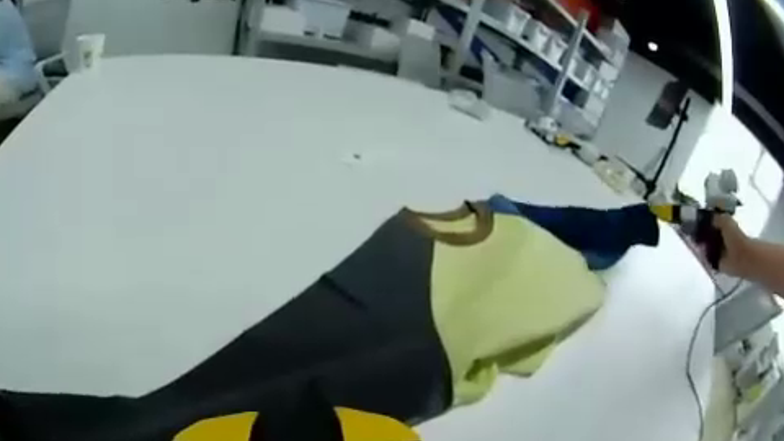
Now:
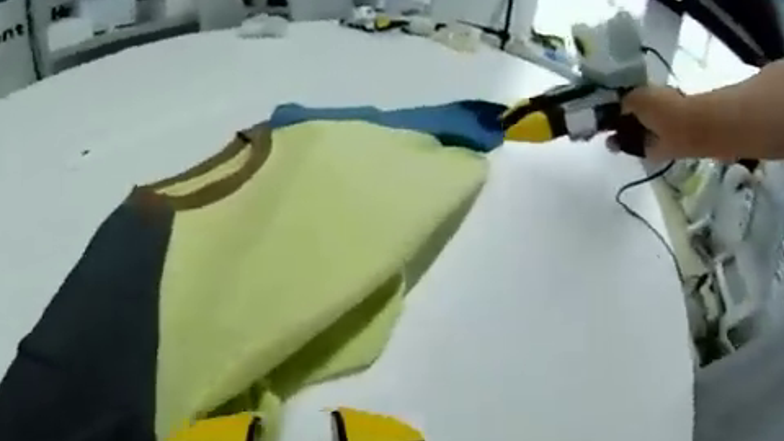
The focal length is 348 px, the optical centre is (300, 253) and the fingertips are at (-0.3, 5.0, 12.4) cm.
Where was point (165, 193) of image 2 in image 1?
[427, 223]
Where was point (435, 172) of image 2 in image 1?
[580, 287]
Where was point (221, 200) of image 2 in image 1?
[462, 247]
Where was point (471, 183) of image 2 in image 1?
[594, 304]
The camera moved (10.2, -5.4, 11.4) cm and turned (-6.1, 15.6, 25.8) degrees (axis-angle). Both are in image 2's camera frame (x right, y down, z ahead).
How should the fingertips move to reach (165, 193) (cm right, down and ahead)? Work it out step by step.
In image 1: (427, 223)
Lens distortion: too large to triangulate
Depth by eye ≈ 23.9 cm
Right of the camera ≈ -9.9 cm
Down from the camera ≈ -4.4 cm
Offset = (right, down, depth) − fingertips = (-9.9, -4.4, 23.9) − (-0.3, 5.0, 12.4) = (-9.6, -9.4, 11.5) cm
Would closing now pinch that exact spot? no
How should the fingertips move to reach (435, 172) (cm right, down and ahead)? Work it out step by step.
In image 1: (580, 287)
Lens distortion: too large to triangulate
Depth by eye ≈ 25.5 cm
Right of the camera ≈ 10.7 cm
Down from the camera ≈ -6.4 cm
Offset = (right, down, depth) − fingertips = (10.7, -6.4, 25.5) − (-0.3, 5.0, 12.4) = (11.0, -11.4, 13.1) cm
Would closing now pinch that exact spot? no
